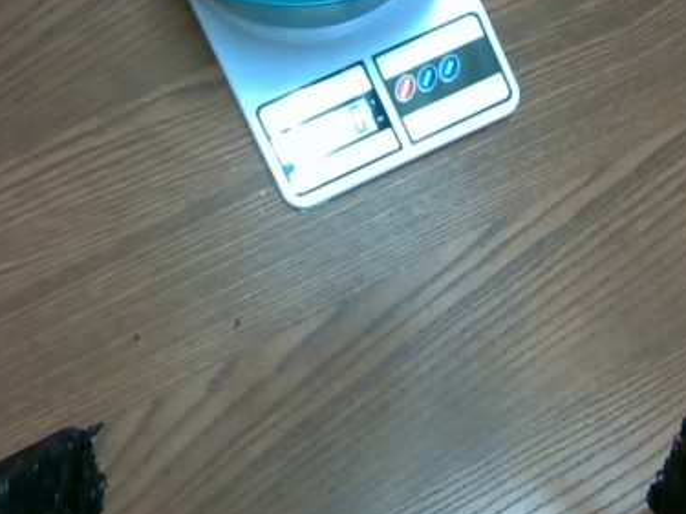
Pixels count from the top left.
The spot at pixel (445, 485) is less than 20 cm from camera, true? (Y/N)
N
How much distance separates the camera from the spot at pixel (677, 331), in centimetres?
34.7 cm
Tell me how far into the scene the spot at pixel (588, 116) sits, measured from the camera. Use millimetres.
356 mm
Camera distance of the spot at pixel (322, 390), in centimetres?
34.9 cm
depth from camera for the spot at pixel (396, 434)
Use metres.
0.347 m
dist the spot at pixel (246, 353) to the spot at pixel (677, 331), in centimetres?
26.0 cm
